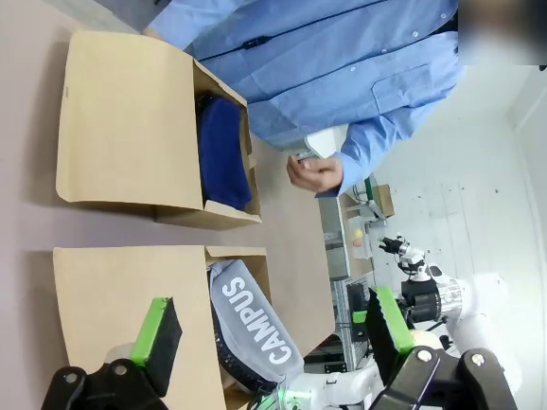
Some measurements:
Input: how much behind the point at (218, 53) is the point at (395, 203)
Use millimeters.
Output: The point at (395, 203) is 3130mm farther back.
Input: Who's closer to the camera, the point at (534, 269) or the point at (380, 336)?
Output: The closer one is the point at (380, 336).
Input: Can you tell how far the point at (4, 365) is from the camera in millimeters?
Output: I'd estimate 221mm.
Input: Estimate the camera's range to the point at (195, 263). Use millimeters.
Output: About 407mm.
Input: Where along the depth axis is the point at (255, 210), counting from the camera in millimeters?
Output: Roughly 610mm.
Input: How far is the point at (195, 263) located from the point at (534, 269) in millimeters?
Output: 4100mm
